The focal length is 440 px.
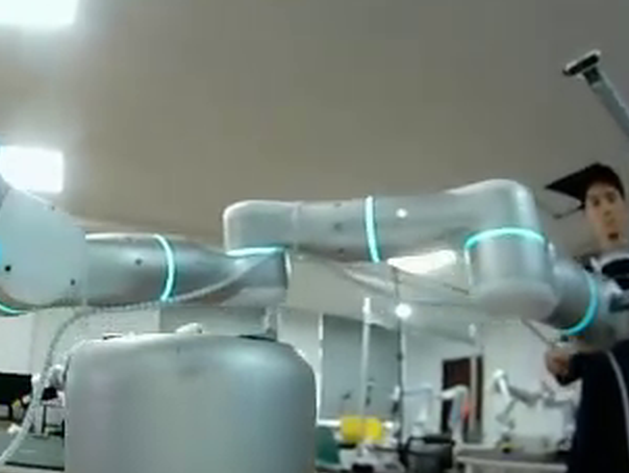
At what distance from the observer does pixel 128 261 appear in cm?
49.9

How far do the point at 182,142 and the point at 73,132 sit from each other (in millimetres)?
721

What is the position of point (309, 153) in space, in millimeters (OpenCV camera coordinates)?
(-16, -572, 3009)

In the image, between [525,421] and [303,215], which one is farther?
[525,421]

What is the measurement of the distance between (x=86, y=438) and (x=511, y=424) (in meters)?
3.83

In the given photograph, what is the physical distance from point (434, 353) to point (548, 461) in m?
3.39

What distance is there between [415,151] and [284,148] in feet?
2.89

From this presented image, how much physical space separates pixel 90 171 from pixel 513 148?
3.01 metres

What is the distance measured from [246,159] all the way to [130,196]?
3.607 ft

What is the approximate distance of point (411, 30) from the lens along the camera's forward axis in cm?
197.1

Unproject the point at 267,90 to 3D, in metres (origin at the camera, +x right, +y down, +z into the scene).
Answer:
(-0.219, -0.836, 2.420)

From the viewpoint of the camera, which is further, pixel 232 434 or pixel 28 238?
pixel 28 238

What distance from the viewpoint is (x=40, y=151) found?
2.63 meters

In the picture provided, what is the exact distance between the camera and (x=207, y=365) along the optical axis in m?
0.07

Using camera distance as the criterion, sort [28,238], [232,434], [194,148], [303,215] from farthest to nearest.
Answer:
[194,148] > [303,215] > [28,238] > [232,434]

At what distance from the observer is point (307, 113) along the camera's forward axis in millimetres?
2615

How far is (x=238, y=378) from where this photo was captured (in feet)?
0.23

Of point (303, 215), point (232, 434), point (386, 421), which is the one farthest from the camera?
point (386, 421)

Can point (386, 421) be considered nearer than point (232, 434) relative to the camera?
No

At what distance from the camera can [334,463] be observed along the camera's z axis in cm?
208.1

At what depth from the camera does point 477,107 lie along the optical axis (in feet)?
8.05

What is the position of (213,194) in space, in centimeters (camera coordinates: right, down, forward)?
(-79.3, -34.7, 350.3)

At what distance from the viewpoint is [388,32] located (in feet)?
6.55
